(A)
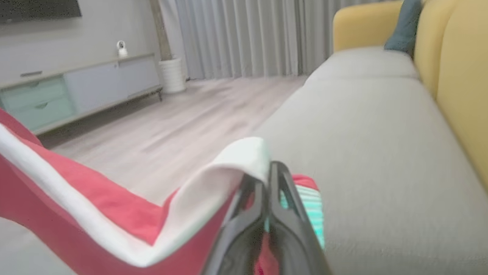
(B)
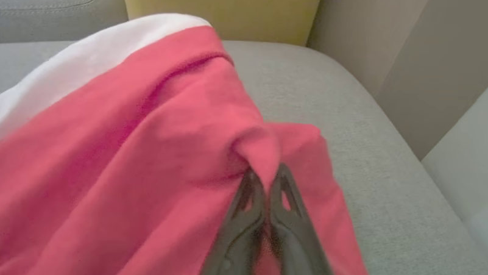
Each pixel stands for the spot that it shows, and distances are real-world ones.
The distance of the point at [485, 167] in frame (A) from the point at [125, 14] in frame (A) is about 3.4 m.
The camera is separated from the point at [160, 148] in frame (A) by 1.9 m.
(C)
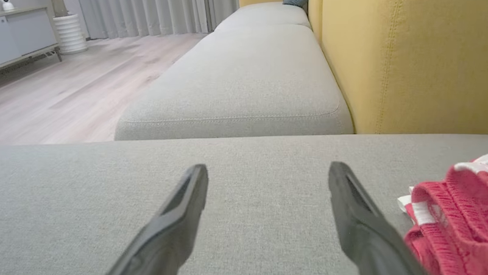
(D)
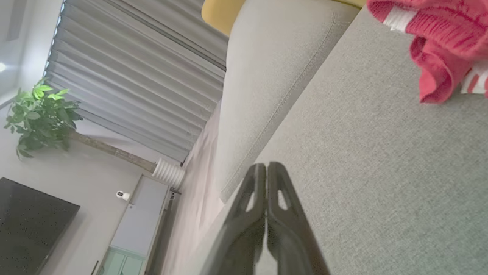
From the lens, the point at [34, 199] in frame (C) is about 0.4 m away.
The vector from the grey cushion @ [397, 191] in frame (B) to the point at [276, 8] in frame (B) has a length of 0.3 m.
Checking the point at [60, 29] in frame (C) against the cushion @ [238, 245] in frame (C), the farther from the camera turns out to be the point at [60, 29] in frame (C).
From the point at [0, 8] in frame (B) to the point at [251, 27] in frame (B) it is 0.4 m.
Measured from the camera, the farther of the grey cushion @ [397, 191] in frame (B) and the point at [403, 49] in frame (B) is the point at [403, 49] in frame (B).
